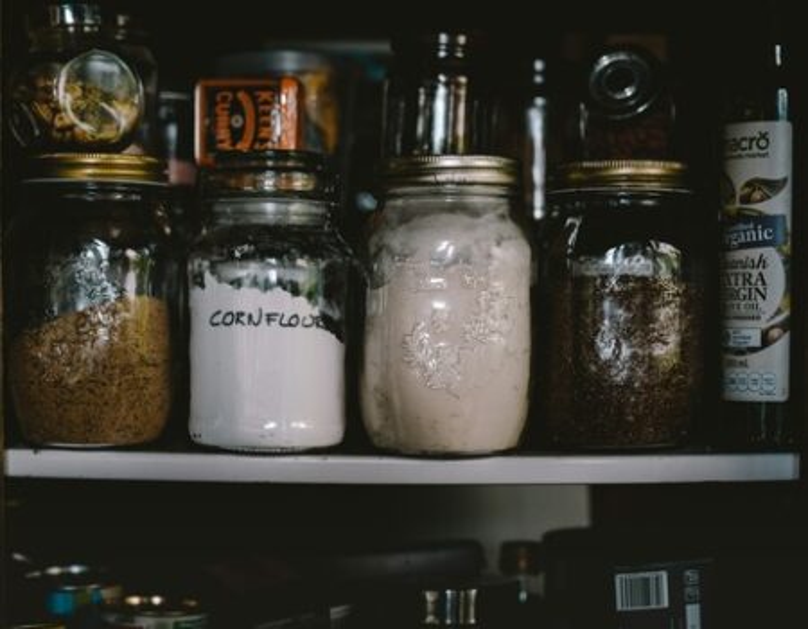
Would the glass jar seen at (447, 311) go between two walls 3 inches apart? no
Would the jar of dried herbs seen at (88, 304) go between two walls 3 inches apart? no
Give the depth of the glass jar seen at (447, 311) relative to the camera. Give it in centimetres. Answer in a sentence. In this image, the depth of the glass jar seen at (447, 311) is roughly 98 centimetres.
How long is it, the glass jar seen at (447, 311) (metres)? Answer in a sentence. Based on the photo, the length of the glass jar seen at (447, 311) is estimated at 0.17 metres.
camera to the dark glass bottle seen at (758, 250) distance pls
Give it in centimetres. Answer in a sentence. Relative to the camera, the dark glass bottle seen at (758, 250) sits at a depth of 102 centimetres.
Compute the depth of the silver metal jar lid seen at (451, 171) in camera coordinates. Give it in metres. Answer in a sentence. In camera coordinates, the silver metal jar lid seen at (451, 171) has a depth of 0.99 metres.
